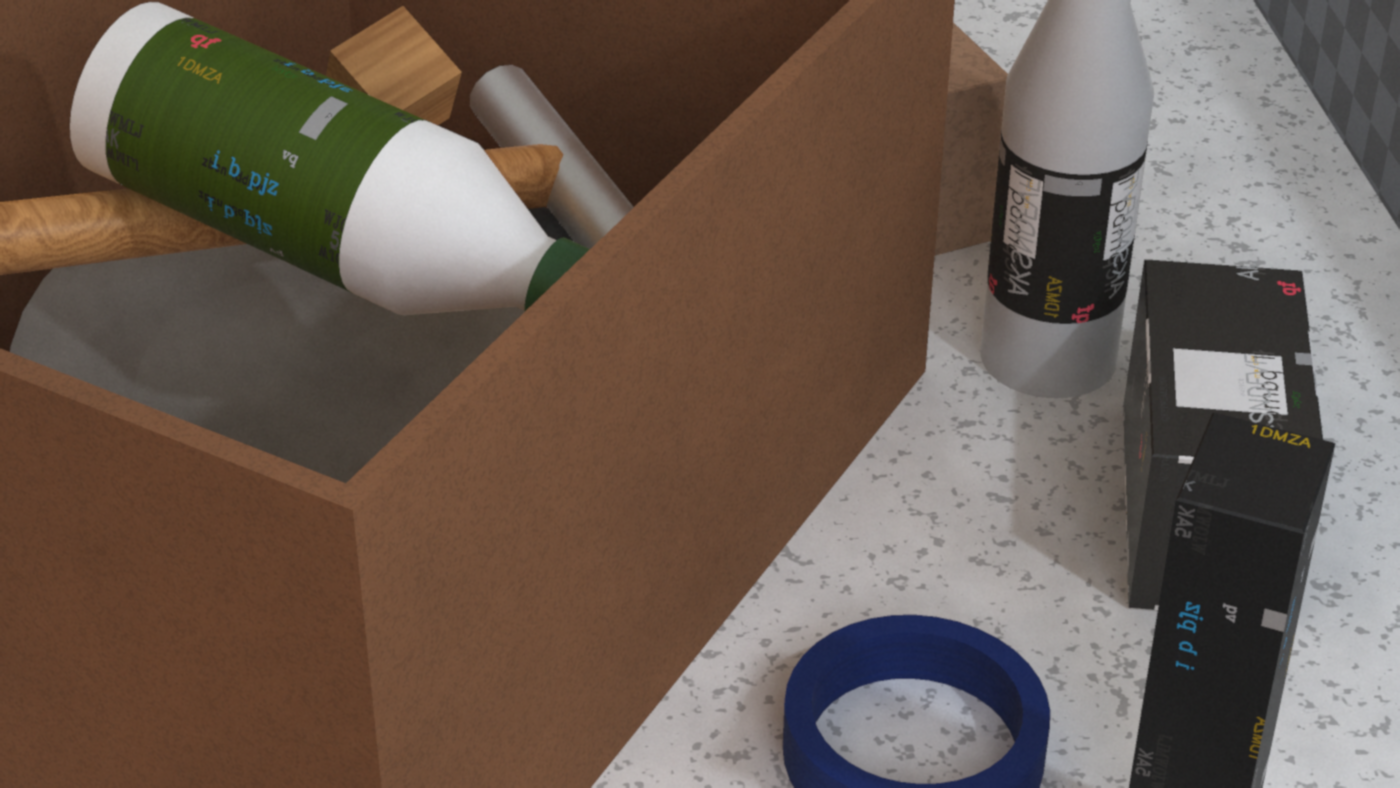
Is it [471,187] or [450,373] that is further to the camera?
[450,373]

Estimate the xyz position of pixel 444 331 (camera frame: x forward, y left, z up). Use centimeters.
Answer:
(97.1, 9.9, 2.4)

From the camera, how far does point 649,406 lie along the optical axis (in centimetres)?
84.3

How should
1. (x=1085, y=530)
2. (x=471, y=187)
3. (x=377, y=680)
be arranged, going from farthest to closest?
(x=1085, y=530), (x=471, y=187), (x=377, y=680)

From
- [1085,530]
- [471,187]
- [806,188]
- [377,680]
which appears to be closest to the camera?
[377,680]

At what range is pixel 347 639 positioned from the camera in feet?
2.366

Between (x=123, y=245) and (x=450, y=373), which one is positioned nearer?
(x=123, y=245)

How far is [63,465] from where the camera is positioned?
74.5cm

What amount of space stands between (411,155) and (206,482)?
0.542 ft

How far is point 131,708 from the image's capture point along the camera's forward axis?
0.801 m

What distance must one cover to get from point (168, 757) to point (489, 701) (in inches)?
4.14

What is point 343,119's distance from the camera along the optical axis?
842 mm

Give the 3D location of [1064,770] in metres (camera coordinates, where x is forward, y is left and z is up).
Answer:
(0.911, -0.132, -0.137)

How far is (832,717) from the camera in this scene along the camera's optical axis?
932 millimetres

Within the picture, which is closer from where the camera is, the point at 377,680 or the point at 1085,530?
the point at 377,680

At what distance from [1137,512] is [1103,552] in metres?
0.039

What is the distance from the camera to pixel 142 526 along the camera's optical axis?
74.2 cm

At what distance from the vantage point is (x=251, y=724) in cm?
77.1

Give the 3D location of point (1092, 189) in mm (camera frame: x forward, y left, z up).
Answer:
(1017, -159, 83)

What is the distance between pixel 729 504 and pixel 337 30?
33.6 cm

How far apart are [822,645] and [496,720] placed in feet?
0.526

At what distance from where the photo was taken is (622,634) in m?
0.884

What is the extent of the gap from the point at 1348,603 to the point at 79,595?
19.33 inches
